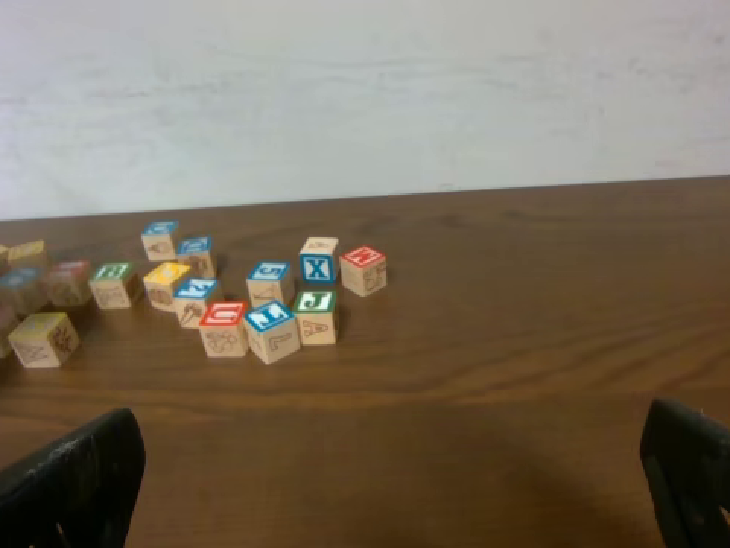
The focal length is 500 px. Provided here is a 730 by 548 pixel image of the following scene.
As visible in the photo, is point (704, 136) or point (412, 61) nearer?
point (412, 61)

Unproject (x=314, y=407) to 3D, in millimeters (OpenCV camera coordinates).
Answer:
(-33, 88, 328)

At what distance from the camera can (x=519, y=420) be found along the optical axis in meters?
0.302

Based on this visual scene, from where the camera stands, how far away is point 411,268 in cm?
46.5

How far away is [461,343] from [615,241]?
222 mm

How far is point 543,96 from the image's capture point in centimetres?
55.6

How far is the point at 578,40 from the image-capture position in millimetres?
525

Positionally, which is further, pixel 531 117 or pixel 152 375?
pixel 531 117

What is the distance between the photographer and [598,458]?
273 mm

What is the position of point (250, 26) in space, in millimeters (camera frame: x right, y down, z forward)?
(-121, -261, 521)

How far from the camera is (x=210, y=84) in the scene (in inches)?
21.71

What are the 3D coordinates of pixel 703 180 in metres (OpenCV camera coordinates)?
(0.415, -0.115, 0.584)

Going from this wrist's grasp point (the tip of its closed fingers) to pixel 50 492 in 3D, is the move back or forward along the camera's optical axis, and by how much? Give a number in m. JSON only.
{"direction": "back", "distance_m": 0.024}

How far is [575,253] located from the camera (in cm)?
46.4

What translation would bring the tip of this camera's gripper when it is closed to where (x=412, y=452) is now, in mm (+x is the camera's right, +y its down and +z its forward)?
(25, 71, 195)

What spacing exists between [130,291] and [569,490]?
0.379 metres

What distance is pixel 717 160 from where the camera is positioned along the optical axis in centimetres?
59.4

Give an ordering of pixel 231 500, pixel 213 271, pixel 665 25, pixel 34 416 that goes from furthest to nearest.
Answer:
pixel 665 25, pixel 213 271, pixel 34 416, pixel 231 500

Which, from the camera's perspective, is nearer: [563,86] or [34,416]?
[34,416]

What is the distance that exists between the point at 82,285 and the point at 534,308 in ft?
1.296

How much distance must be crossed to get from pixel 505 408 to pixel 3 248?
1.635 feet

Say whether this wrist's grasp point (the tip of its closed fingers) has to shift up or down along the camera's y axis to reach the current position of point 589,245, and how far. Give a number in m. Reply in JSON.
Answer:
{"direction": "up", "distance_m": 0.062}

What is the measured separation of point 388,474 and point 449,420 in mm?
53

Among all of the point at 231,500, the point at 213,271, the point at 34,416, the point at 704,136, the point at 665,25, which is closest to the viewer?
the point at 231,500

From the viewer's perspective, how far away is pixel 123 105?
56.4cm

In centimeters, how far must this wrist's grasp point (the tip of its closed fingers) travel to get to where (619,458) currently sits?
23.6

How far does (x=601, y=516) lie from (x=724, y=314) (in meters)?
0.221
